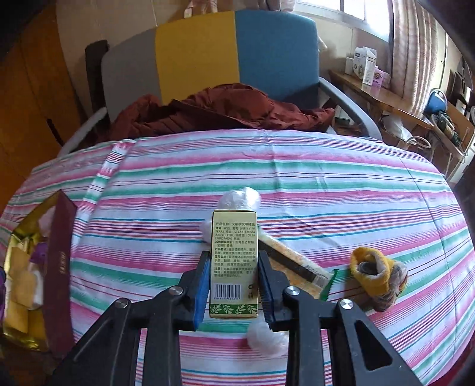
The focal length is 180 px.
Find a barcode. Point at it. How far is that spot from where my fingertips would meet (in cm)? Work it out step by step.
Where the fingertips would meet: pixel (234, 258), depth: about 12.9 cm
Barcode: pixel (228, 291), depth: about 10.2 cm
Forward = object depth - fingertip depth = 10.2 - 12.9 = -2.7 cm
Right of the fingertips: about -0.4 cm
Down from the fingertips: about 1.4 cm
Distance = sqrt(forward^2 + right^2 + down^2) = sqrt((-2.7)^2 + (-0.4)^2 + 1.4^2) = 3.1 cm
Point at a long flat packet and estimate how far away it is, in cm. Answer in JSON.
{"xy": [297, 264], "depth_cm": 16.6}
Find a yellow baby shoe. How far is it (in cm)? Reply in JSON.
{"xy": [373, 273], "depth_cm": 13.9}
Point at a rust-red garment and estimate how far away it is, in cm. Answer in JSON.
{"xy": [226, 110], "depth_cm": 41.1}
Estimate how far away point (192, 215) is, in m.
0.235
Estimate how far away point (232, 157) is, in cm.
29.6
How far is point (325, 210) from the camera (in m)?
0.224
